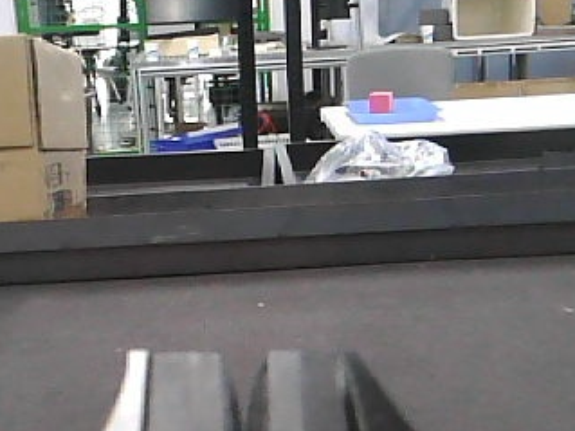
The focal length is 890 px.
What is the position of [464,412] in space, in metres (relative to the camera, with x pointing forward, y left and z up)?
(0.705, -0.136, -0.151)

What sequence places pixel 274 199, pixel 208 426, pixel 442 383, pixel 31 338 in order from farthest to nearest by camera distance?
pixel 274 199 > pixel 31 338 > pixel 442 383 > pixel 208 426

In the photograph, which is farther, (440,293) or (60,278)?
(60,278)

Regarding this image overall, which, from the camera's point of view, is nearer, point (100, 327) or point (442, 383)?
point (442, 383)

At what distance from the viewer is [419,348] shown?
2.703 ft

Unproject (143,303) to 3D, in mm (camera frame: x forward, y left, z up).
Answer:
(986, 159, -98)

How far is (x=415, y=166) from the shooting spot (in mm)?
1826

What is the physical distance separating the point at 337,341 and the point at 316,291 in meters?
0.14

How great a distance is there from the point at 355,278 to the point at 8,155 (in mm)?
444

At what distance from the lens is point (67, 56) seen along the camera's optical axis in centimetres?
116.8

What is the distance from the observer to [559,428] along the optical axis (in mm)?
672

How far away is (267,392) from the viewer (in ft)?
0.35

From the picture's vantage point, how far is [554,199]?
1.05 meters

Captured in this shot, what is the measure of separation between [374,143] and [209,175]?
42.5 cm

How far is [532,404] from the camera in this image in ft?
2.33

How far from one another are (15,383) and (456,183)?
0.73 meters

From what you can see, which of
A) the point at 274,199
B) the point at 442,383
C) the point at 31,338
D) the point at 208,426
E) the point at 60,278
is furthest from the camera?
the point at 274,199

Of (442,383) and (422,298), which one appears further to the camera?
(422,298)

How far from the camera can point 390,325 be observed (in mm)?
884

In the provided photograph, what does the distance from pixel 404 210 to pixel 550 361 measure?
1.030 ft

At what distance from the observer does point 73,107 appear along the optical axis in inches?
47.69

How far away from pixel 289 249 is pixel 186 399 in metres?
0.96

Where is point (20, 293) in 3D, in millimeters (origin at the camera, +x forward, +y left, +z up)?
(1044, 313, -91)
